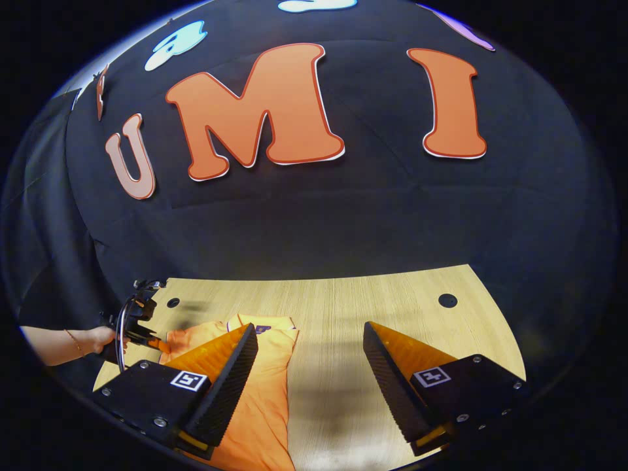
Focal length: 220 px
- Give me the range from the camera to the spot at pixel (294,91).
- 11.5 inches
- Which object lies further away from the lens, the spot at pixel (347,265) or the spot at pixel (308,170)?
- the spot at pixel (347,265)
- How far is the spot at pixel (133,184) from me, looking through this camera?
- 17.8 inches
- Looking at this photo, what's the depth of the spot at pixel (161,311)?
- 20.4 inches
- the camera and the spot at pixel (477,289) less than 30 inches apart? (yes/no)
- yes
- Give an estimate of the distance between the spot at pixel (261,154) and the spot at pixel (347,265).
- 14.9 inches
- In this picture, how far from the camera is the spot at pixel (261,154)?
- 15.2 inches
